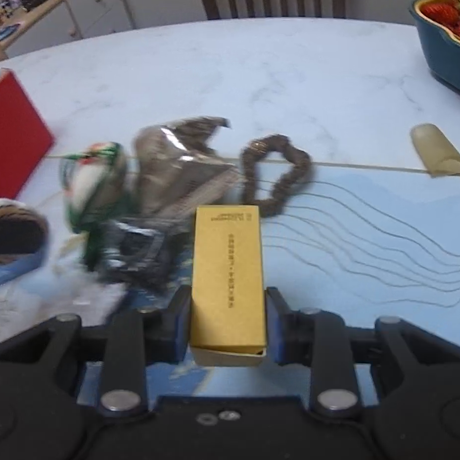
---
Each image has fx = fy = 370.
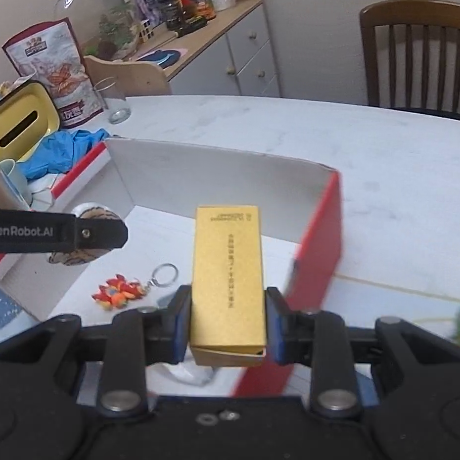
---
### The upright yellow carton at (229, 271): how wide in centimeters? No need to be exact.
3

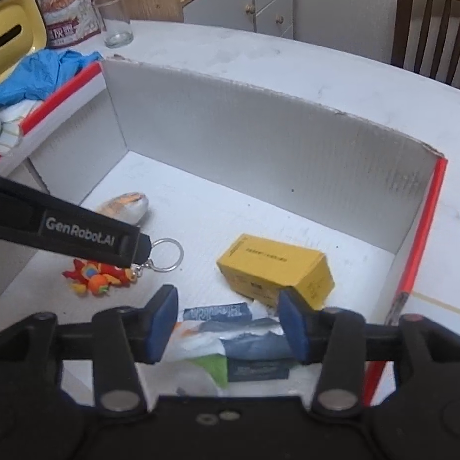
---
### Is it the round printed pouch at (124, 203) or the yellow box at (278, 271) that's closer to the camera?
yellow box

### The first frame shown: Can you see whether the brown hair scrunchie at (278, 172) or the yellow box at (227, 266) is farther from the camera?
brown hair scrunchie

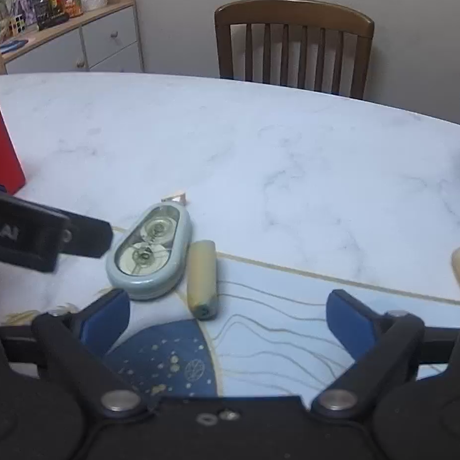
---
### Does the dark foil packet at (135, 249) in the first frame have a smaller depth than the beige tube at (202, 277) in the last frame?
nope

